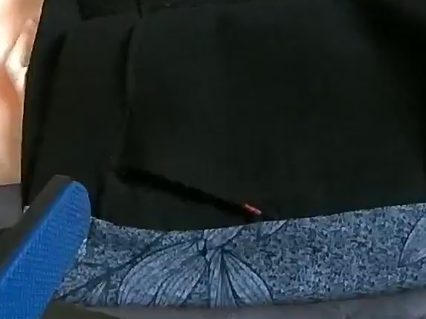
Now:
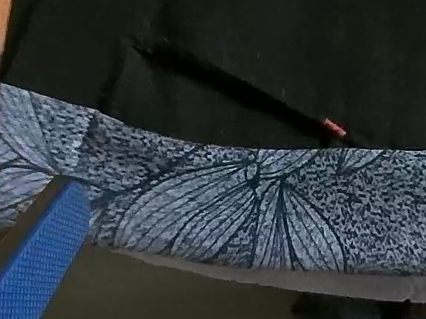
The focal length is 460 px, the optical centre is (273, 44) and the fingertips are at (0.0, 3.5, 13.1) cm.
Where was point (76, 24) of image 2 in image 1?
[69, 159]
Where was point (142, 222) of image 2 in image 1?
[134, 285]
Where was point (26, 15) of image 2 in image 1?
[33, 155]
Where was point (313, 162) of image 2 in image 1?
[240, 234]
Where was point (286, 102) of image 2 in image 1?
[218, 196]
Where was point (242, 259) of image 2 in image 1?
[203, 301]
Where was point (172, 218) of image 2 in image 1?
[153, 280]
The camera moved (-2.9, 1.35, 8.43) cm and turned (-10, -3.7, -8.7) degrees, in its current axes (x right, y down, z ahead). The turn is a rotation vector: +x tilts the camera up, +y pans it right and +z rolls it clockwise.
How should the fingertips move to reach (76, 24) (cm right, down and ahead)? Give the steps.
Same point in image 1: (69, 159)
Lens distortion: too large to triangulate
Estimated depth ≈ 17.4 cm
Right of the camera ≈ -7.9 cm
Down from the camera ≈ -0.8 cm
Offset = (right, down, depth) − fingertips = (-7.9, -0.8, 17.4) − (0.0, 3.5, 13.1) = (-7.9, -4.3, 4.3) cm
Would the fingertips close on that exact spot? no
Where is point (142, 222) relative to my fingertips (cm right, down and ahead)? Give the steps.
Same point in image 1: (134, 285)
Lens distortion: too large to triangulate
Estimated depth ≈ 15.5 cm
Right of the camera ≈ -4.8 cm
Down from the camera ≈ 6.5 cm
Offset = (right, down, depth) − fingertips = (-4.8, 6.5, 15.5) − (0.0, 3.5, 13.1) = (-4.8, 3.0, 2.4) cm
Would the fingertips close on that exact spot? no
